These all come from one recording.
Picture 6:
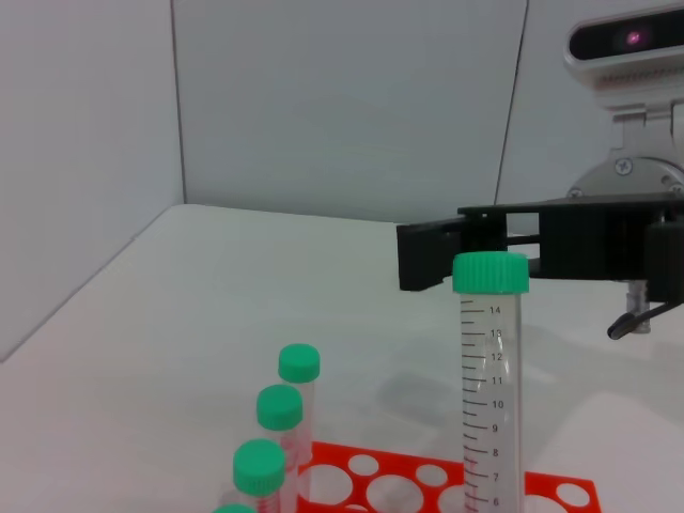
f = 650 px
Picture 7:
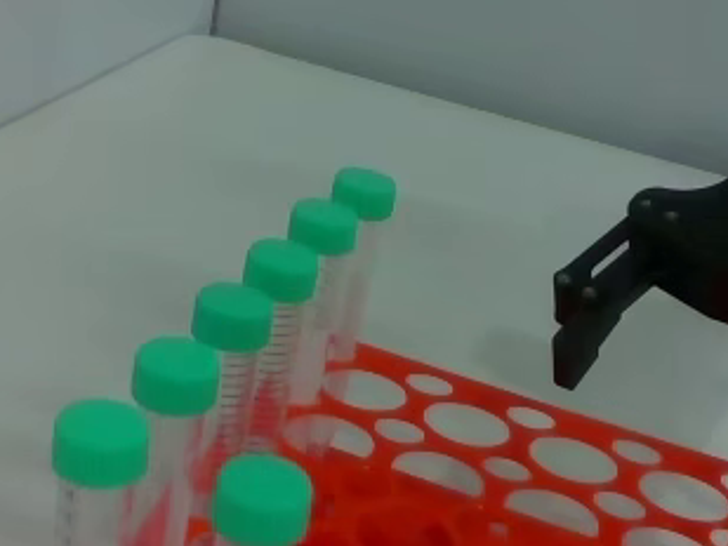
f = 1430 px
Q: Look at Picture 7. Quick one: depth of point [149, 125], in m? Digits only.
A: 0.790
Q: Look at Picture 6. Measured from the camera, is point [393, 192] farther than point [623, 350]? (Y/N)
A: Y.
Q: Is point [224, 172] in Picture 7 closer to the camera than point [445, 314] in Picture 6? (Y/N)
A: N.
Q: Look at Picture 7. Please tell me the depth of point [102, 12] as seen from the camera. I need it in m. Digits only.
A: 0.814
